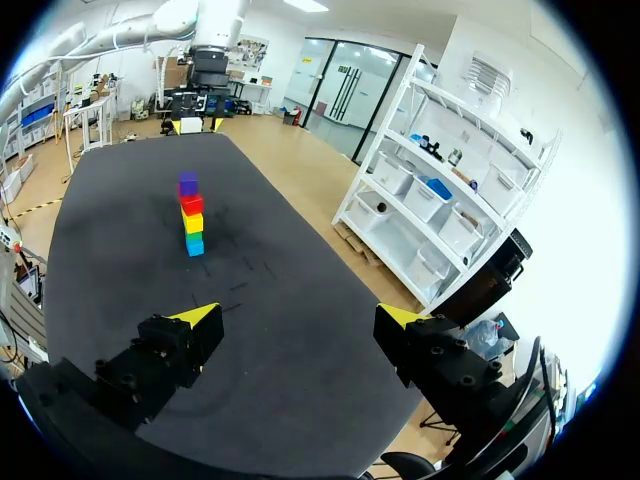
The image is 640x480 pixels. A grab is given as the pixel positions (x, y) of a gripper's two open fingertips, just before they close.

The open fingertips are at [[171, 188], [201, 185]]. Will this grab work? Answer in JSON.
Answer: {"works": true}

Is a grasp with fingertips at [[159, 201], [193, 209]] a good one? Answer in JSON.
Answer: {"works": false, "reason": "misses"}

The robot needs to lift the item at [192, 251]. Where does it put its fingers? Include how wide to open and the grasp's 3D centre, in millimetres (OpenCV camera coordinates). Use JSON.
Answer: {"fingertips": [[176, 197], [202, 194]], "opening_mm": 49, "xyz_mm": [-205, -65, 327]}

